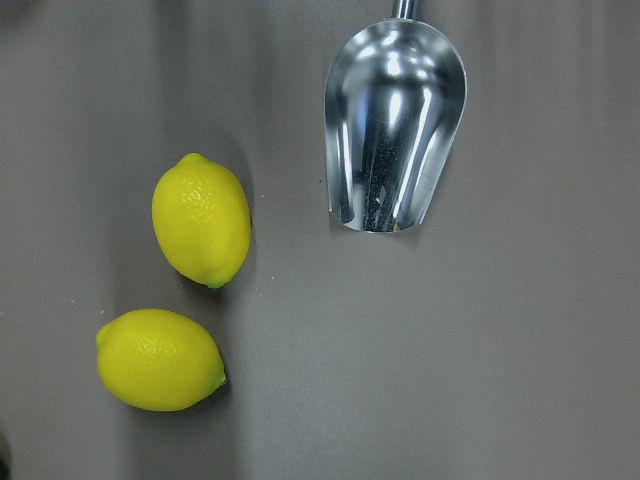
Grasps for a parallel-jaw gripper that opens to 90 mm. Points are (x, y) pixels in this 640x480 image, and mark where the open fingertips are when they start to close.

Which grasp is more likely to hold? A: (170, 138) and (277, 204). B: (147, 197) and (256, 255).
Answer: B

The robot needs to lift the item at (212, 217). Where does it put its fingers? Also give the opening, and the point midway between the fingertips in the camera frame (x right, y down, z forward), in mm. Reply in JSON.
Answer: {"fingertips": [[154, 180], [257, 257]], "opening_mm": 90, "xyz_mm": [-81, -14, 326]}

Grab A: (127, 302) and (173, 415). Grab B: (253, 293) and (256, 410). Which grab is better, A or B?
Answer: A

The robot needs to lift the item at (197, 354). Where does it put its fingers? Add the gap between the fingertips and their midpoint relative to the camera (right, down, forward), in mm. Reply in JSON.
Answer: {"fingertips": [[160, 296], [165, 415]], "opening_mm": 88, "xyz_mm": [-115, 86, 336]}

